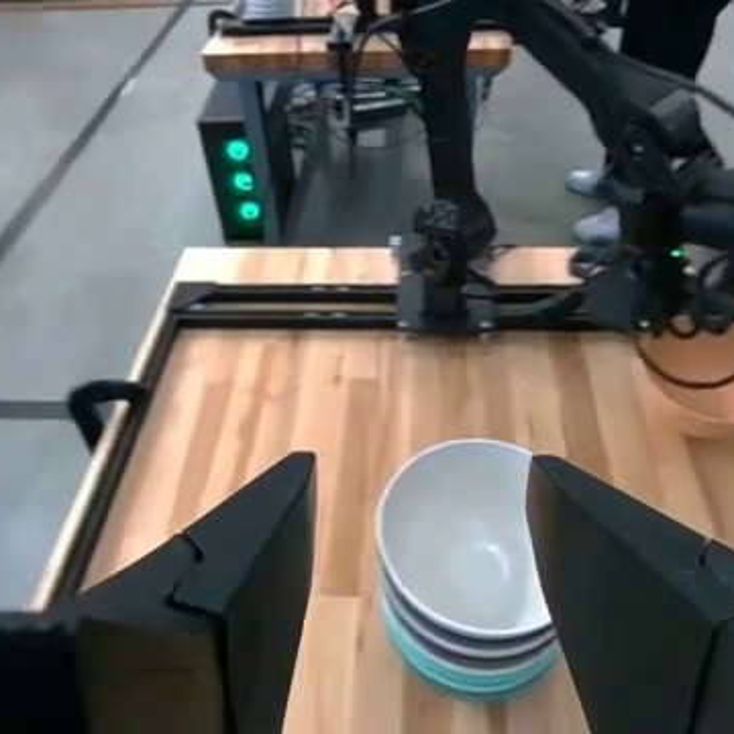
Input: If the end effector travels 70 centimeters straight along where it's pointed, does it stop short of the white bowl located at [457, 559]? Return a boolean.
Output: false
Input: How far are you from the teal bowl located at [494, 684]? Measure from the fingertips.
Output: 42.9 centimeters
Input: Compute the x-y correction (end-effector frame, no approach) needed to point the gripper at the white bowl located at [457, 559].
Output: right 5.4 centimeters; down 25.4 centimeters
